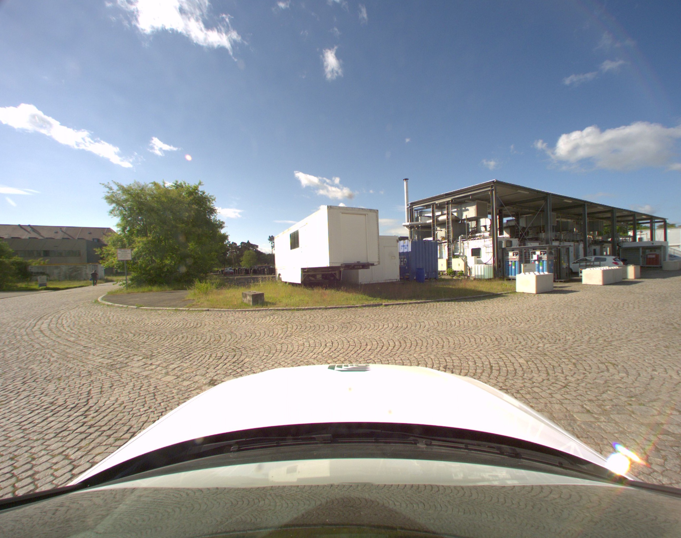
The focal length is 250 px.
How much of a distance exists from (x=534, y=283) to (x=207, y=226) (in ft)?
95.7

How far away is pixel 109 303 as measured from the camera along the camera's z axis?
12204 millimetres

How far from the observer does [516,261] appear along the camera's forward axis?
56.4 ft

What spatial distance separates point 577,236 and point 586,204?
1053 centimetres

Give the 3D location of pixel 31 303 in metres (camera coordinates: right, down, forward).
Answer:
(-16.96, 1.91, 13.77)

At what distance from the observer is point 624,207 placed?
30183 mm

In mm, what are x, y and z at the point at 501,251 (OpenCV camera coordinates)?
(11273, -1177, 18358)

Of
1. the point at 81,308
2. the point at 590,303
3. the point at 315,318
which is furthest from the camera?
the point at 81,308

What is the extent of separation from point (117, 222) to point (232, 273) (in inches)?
1080

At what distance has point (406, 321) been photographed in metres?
6.59

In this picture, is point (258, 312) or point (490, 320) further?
point (258, 312)

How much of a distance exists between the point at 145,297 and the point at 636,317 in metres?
20.2

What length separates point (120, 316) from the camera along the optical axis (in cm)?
904

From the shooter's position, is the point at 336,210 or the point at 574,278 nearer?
the point at 336,210

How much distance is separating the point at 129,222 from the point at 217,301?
13.9 m

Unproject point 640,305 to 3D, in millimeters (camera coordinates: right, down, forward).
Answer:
(9165, 1161, 7908)

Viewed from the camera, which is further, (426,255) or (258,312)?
(426,255)

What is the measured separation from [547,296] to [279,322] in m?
10.1

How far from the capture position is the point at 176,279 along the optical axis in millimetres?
20227

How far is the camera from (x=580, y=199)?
79.5 feet

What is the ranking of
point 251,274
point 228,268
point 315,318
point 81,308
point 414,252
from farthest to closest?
1. point 228,268
2. point 251,274
3. point 414,252
4. point 81,308
5. point 315,318

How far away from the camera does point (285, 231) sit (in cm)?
1651

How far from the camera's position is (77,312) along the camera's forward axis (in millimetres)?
10325
